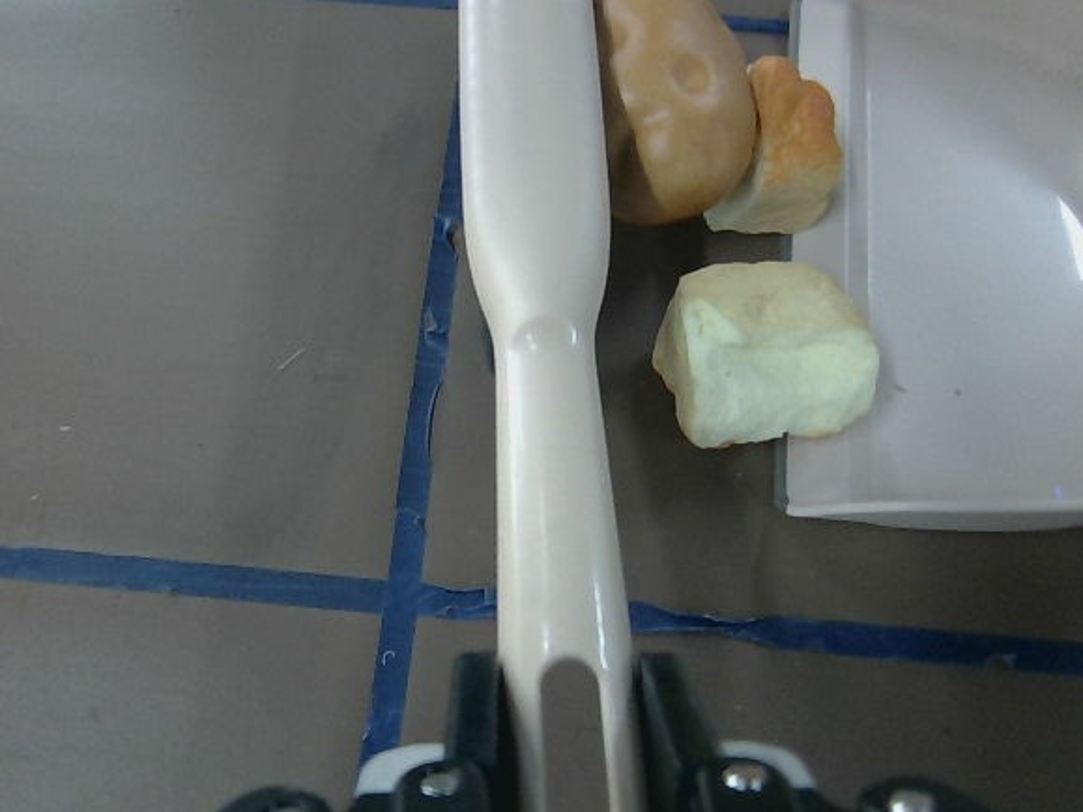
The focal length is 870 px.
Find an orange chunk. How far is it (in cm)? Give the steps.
Location: (792, 137)
Edge pixels: (761, 233), (808, 79)
Span in pixels = sqrt((808 - 761)**2 + (233 - 79)**2) = 161 px
Actual span ~ 5.1 cm
Depth = focal length * actual span / span in pixels = 870 * 5.1 / 161 = 27.6 cm
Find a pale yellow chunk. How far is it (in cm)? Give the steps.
Location: (765, 350)
Edge pixels: (653, 362), (876, 341)
Span in pixels = sqrt((876 - 653)**2 + (362 - 341)**2) = 224 px
Actual span ~ 6.5 cm
Depth = focal length * actual span / span in pixels = 870 * 6.5 / 224 = 25.2 cm
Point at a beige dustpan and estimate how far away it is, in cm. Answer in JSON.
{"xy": [962, 231], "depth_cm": 30.9}
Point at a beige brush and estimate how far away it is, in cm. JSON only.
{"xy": [541, 420], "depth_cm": 17.1}
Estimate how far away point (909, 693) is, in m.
0.249
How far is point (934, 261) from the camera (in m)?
0.305
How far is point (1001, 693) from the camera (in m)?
0.250
